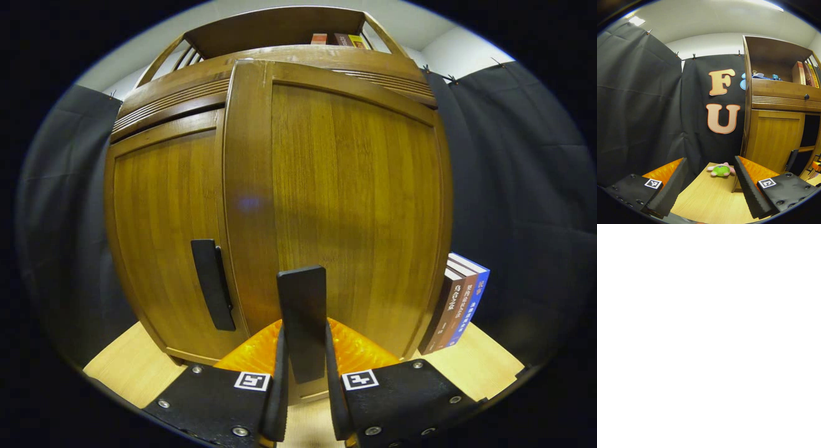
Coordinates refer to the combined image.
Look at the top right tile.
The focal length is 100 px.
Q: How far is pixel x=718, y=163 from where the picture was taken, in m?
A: 0.993
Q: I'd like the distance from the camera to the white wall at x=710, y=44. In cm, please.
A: 118.4
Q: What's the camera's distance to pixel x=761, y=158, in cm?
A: 38.0
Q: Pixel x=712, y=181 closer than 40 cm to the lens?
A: no
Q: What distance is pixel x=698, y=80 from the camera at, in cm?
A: 112.4
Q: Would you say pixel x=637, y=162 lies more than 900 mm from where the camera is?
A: no
